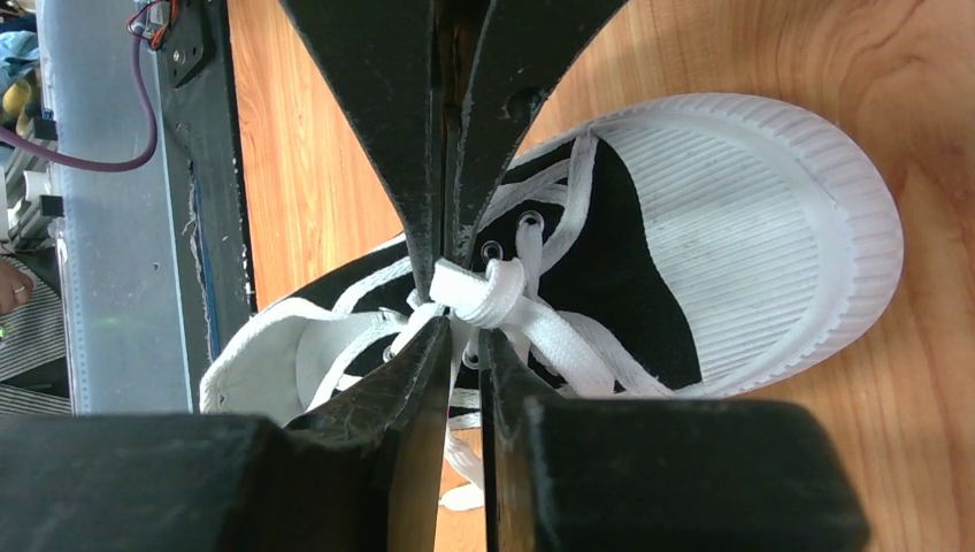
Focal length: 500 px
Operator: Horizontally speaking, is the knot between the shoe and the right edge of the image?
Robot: no
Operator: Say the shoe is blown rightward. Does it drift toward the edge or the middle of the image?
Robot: the edge
